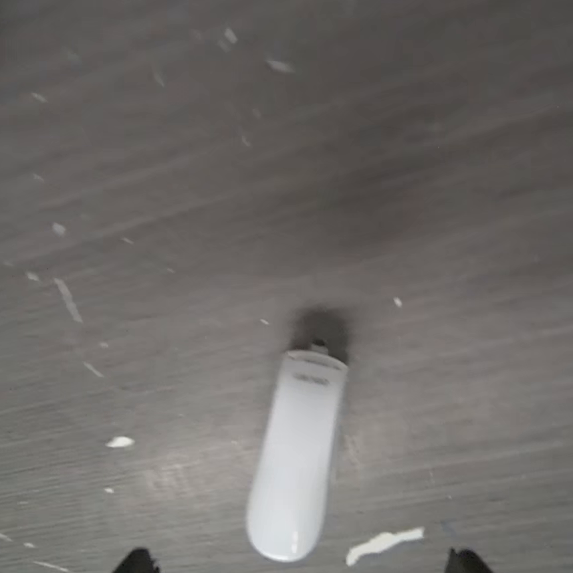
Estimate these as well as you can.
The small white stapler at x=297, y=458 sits 14.0 cm from the camera.
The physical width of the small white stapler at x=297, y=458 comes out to 2.2 cm.
